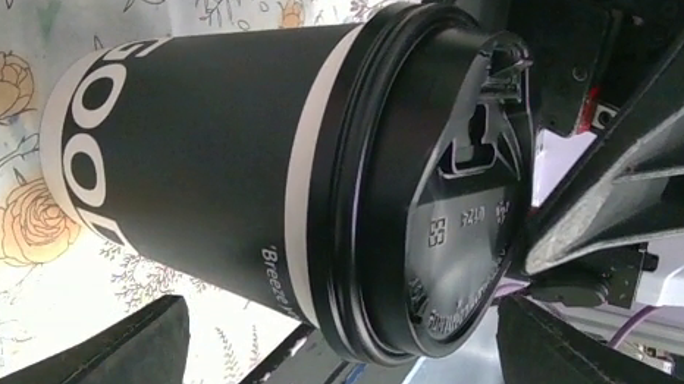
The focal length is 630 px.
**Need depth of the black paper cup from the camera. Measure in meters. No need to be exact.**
0.12

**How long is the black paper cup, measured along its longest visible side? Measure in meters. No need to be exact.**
0.12

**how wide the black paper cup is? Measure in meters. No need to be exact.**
0.07

